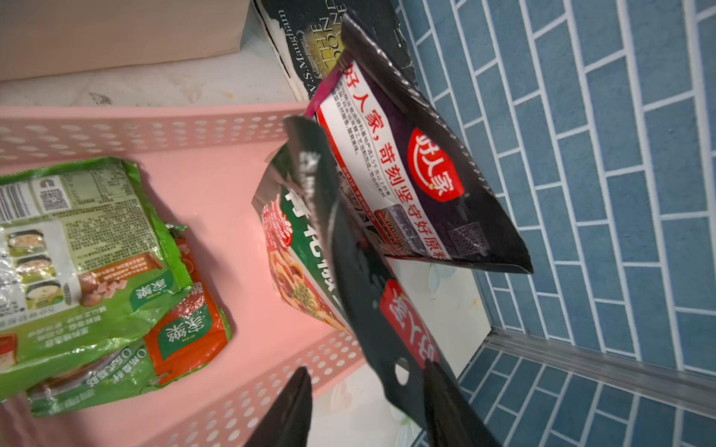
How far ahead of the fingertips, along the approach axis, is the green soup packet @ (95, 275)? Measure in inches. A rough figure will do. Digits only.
4
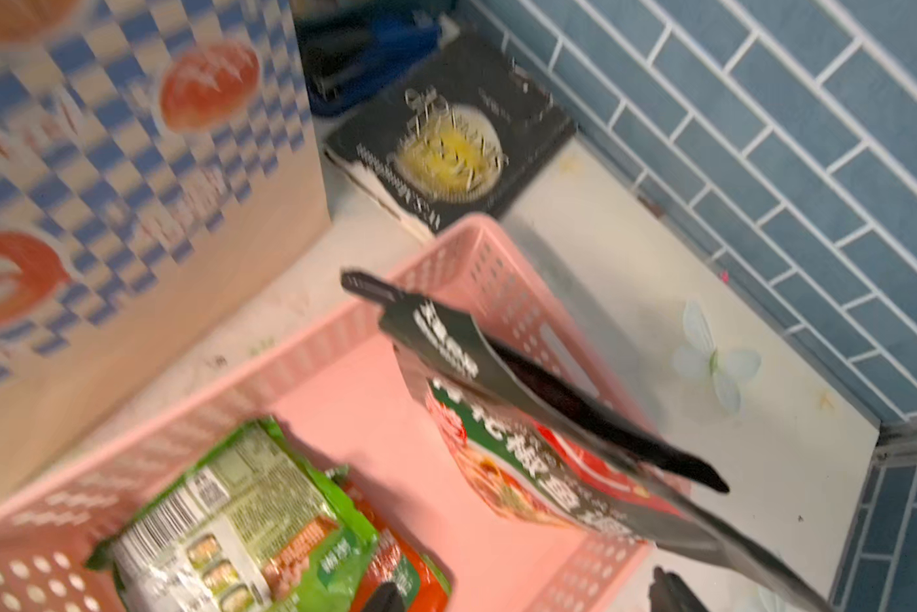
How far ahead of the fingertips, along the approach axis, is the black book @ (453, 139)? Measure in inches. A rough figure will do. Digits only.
16
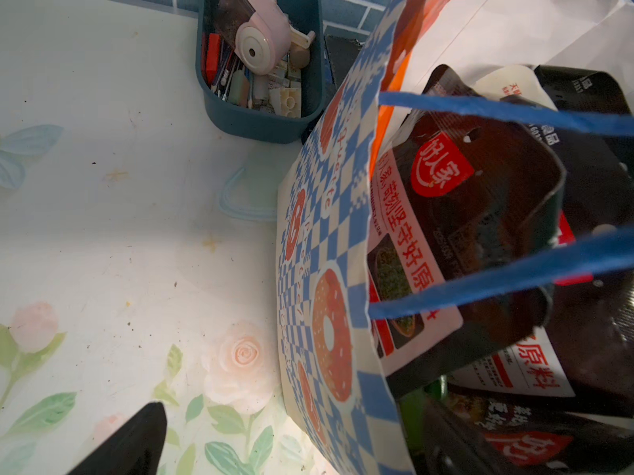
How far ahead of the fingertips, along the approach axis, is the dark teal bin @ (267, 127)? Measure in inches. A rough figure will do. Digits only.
13
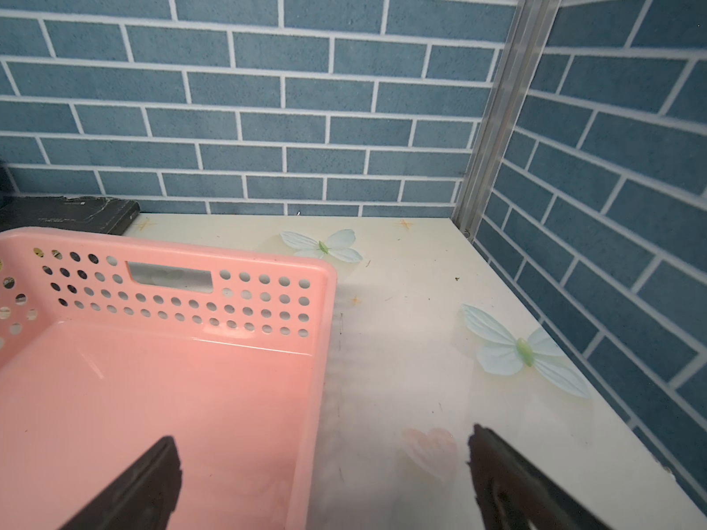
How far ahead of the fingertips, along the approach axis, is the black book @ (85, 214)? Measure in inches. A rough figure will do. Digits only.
12
